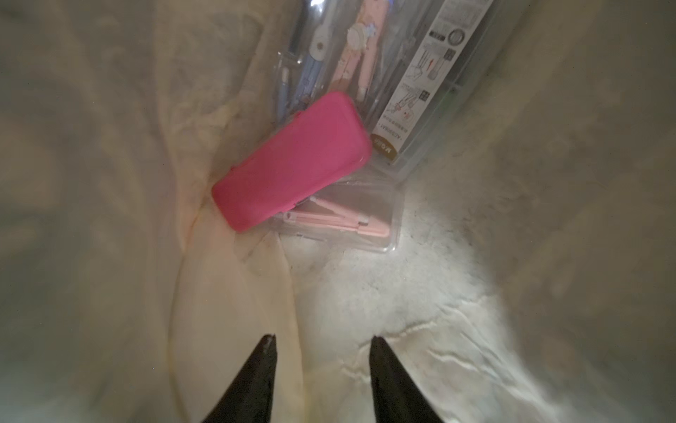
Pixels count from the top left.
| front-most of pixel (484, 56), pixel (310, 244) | Pixel (484, 56). |
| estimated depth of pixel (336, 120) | 15 cm. |
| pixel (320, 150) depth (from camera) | 16 cm. |
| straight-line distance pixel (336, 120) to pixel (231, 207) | 12 cm. |
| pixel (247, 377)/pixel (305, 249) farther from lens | Pixel (305, 249). |
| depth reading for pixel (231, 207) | 21 cm. |
